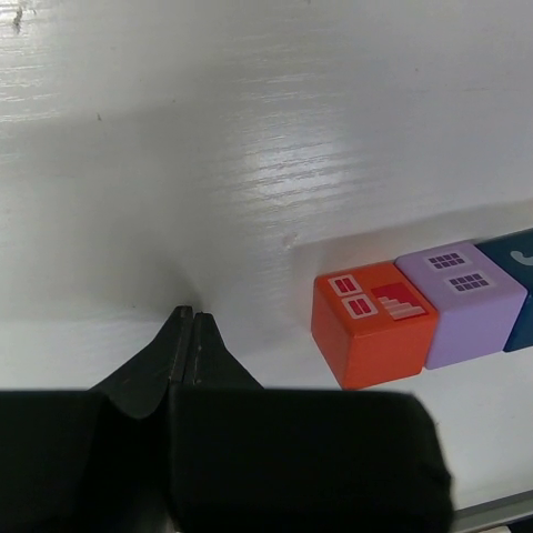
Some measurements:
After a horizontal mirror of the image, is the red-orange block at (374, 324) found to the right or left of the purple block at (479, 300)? right
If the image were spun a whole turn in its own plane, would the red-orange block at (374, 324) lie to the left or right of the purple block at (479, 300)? left
